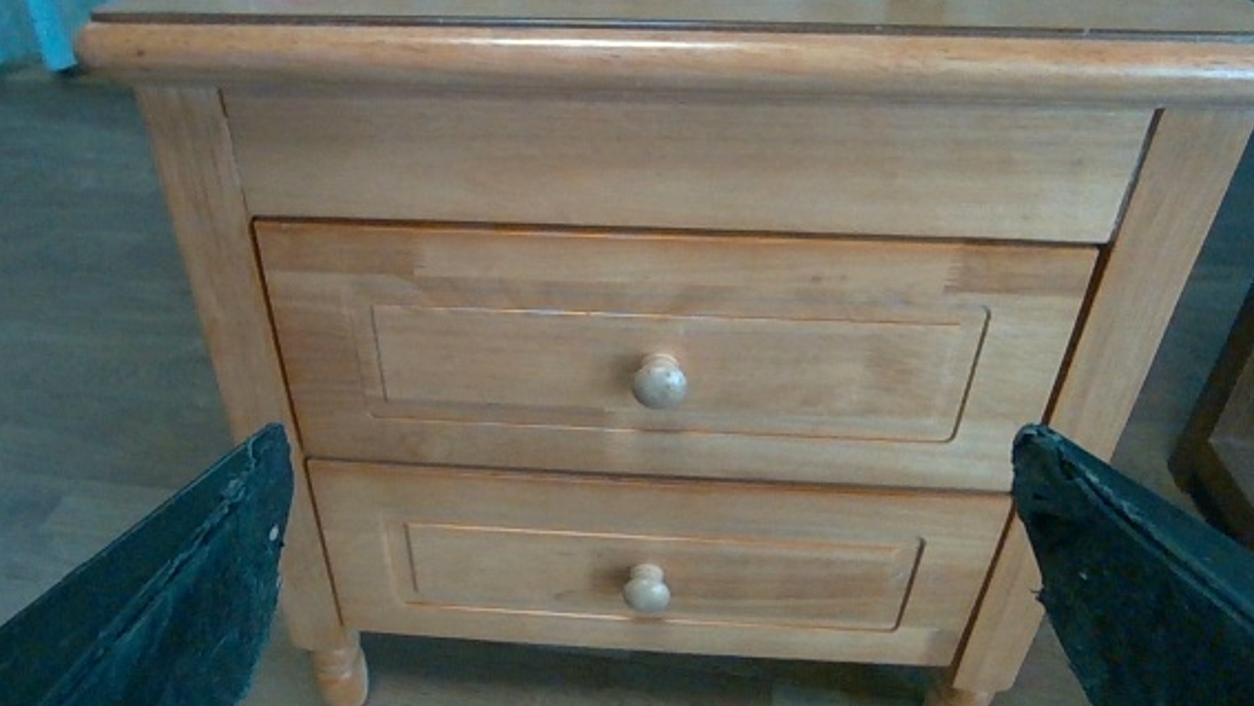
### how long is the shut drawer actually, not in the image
0.362 metres

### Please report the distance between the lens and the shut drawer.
0.405 metres

